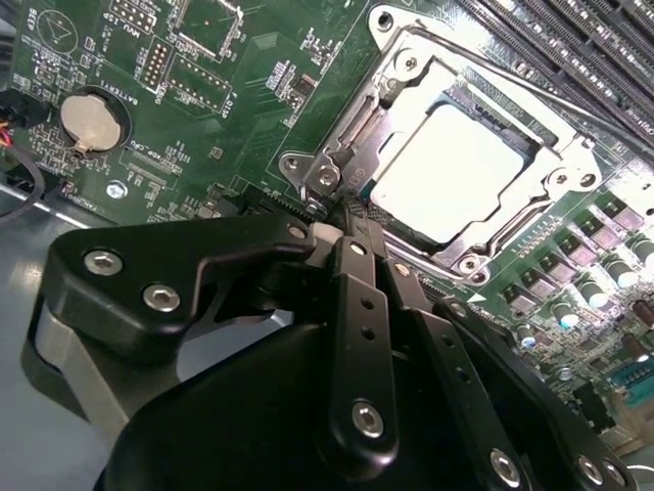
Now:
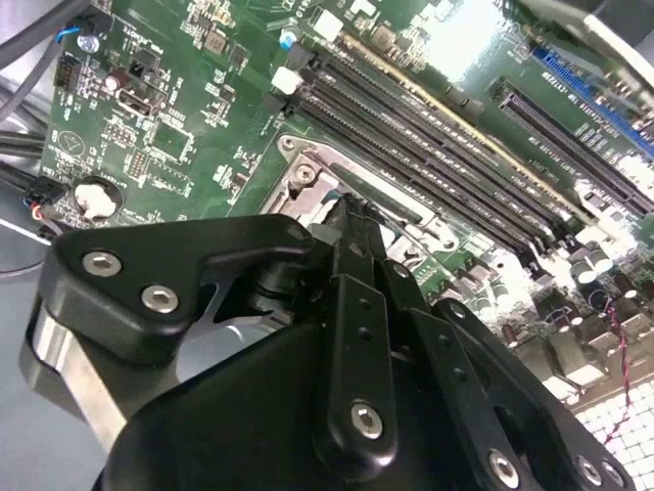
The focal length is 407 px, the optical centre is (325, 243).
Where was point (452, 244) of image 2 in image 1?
[592, 180]
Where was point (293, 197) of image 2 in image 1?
[385, 106]
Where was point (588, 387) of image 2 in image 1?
out of view
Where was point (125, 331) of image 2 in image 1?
on the gripper
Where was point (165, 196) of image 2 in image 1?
[193, 117]
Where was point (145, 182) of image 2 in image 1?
[166, 95]
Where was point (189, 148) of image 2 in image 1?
[235, 34]
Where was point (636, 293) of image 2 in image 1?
out of view
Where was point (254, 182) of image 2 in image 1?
[326, 88]
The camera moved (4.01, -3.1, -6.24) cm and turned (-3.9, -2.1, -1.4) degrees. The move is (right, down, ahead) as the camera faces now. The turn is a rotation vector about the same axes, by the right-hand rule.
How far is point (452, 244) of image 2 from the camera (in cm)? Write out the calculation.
Match in image 1: (592, 180)
Lens distortion: small
Without the rotation = (592, 180) rotated by (3.9, 2.1, 1.4) degrees = (619, 156)
Shift in x = 619 - 452 = 167 px
Pixels from centre = 619 - 325 = 294 px
Depth = (focal length × move right - pixels from centre × move ahead) / shift = (407 × 4.01 - 294 × (-6.24)) / 167 = (1632.07 - (-1834.56)) / 167 = 3466.63 / 167 = 20.8 cm
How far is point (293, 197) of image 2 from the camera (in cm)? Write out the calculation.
Match in image 1: (385, 106)
Lens distortion: small
Without the rotation = (385, 106) rotated by (3.9, 2.1, 1.4) degrees = (406, 75)
Shift in y = 75 - 197 = -122 px
Pixels from centre = 75 - 243 = -168 px
Depth = (focal length × move down - pixels from centre × move ahead) / shift = (407 × (-3.1) - (-168) × (-6.24)) / (-122) = (-1261.7 - 1048.32) / (-122) = -2310.02 / (-122) = 18.9 cm
